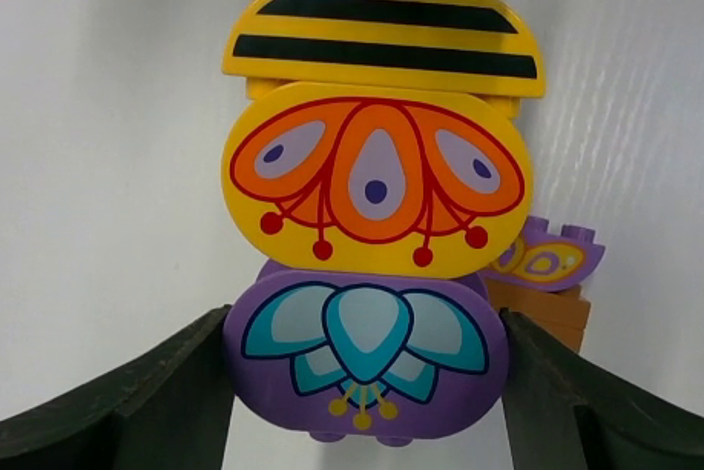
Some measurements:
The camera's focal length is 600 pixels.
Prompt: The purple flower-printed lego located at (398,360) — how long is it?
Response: 6.2 centimetres

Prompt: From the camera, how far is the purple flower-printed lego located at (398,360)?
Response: 13.0 centimetres

